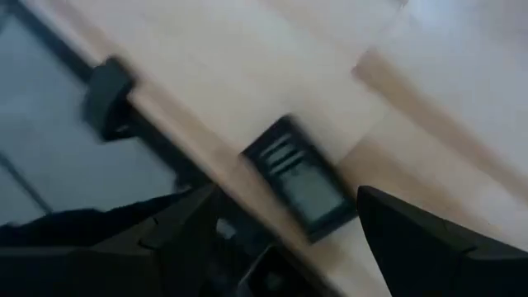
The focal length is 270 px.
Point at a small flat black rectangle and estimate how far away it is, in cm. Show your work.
Location: (301, 186)
Endpoints: (264, 131), (339, 227)
Size in the image = sqrt((339 - 264)**2 + (227 - 131)**2) = 122 px
Physical size ~ 6.4 cm
Distance = focal length * physical size / size in the image = 270 * 6.4 / 122 = 14.2 cm
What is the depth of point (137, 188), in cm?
19.7
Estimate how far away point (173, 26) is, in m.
0.16
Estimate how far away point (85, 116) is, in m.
0.19
